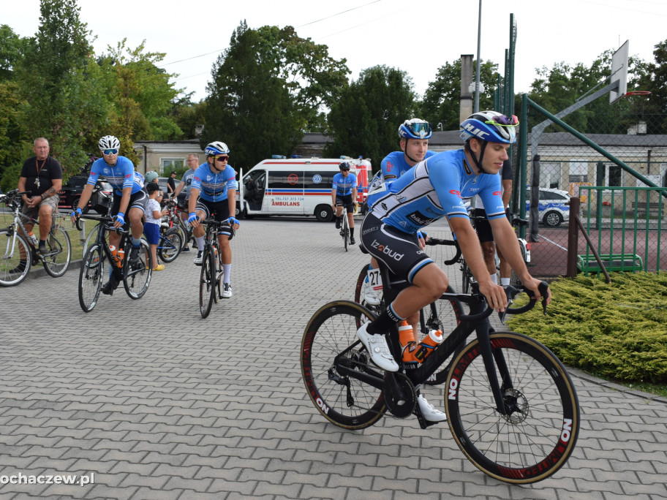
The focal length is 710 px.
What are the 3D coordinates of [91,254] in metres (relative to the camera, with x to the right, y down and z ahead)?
(-2.86, 0.05, 8.32)

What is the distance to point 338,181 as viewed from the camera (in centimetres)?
1686

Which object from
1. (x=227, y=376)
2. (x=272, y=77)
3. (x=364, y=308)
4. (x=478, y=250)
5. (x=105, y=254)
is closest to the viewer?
(x=478, y=250)

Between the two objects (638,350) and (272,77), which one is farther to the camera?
(272,77)

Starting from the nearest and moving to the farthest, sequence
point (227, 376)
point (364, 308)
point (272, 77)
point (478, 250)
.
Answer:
point (478, 250)
point (364, 308)
point (227, 376)
point (272, 77)

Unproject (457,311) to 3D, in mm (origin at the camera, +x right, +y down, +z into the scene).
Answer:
(832, 415, 4764)

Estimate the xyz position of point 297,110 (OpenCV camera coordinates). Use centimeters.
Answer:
(-253, -980, 4946)

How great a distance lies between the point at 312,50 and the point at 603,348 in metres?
55.1

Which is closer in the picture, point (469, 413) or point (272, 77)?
point (469, 413)

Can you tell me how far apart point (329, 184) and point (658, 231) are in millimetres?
21267

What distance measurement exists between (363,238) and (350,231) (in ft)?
40.5

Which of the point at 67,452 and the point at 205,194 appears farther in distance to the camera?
the point at 205,194

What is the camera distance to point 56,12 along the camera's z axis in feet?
67.5

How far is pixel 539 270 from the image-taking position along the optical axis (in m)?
10.5

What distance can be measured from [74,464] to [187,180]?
12003 millimetres

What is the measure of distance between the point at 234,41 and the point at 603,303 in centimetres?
4216

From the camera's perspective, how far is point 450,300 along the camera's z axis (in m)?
3.97

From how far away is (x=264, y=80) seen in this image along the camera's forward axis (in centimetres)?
4471

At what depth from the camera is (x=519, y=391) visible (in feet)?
11.4

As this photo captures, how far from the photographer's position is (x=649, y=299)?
7.58 meters

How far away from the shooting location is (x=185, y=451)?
3.99 metres

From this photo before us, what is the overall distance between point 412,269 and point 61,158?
21.7 meters

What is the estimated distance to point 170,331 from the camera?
24.2 feet
